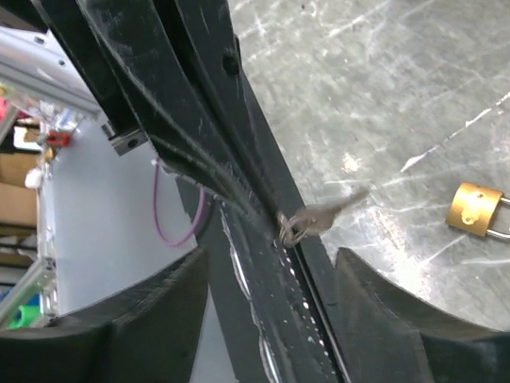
If you number the objects in this photo along a horizontal line so that the small metal key located at (304, 225) gets a smaller number than the brass padlock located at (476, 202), do you start counting from the right or left?
Left
For someone standing opposite the camera and facing it, is the small metal key located at (304, 225) to their left or right of the brass padlock?
Right
